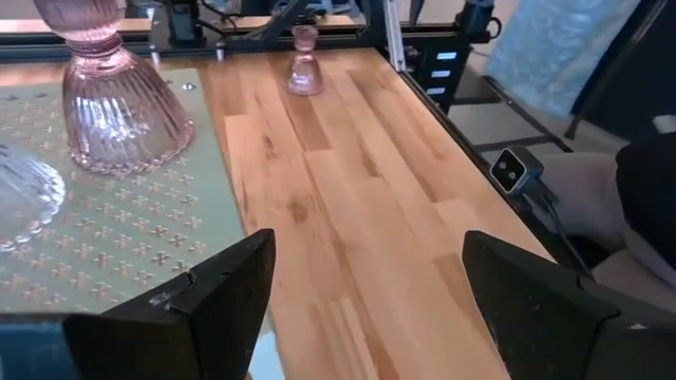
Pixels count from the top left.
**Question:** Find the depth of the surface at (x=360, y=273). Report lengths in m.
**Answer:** 0.334 meters

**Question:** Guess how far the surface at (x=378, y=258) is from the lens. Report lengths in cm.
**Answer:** 34.8 centimeters

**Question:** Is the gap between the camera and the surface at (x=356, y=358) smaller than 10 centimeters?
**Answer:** nope

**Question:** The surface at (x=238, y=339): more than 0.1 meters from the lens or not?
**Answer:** nope

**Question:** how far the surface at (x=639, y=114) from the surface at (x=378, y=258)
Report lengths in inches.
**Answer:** 93.7 inches

